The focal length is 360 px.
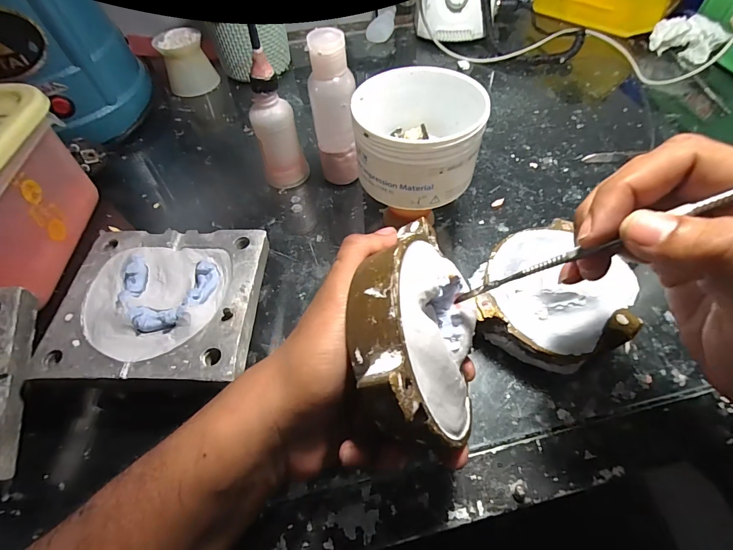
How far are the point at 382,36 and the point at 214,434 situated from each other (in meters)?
0.54

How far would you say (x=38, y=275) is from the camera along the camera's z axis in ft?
0.90

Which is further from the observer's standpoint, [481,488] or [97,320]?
[97,320]

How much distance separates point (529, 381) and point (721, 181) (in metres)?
0.15

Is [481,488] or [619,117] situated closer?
[481,488]

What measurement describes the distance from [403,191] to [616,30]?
0.48 m

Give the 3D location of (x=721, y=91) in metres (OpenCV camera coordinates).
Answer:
(0.448, -0.232, 0.461)

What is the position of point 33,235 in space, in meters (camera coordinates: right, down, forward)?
(-0.245, -0.029, 0.268)

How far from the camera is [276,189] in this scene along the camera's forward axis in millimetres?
356

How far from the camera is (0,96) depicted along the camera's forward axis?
0.885 ft

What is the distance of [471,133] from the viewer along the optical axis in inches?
9.04

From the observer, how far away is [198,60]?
0.44 metres

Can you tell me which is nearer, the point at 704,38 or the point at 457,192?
the point at 457,192

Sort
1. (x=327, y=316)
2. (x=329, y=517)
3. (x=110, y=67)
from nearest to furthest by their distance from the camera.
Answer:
(x=327, y=316) → (x=329, y=517) → (x=110, y=67)

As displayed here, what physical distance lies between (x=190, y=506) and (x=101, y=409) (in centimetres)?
18.4

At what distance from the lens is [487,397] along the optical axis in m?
0.24

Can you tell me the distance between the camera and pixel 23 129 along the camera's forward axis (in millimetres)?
256

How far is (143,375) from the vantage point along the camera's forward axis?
0.21 m

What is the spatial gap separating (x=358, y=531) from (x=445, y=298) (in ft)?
0.45

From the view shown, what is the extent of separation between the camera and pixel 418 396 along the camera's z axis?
0.14m

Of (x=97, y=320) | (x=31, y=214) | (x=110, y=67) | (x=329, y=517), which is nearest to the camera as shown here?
(x=329, y=517)

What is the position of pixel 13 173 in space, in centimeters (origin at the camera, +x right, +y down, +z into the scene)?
(-24.4, -7.0, 25.2)

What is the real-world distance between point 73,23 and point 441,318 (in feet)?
1.43
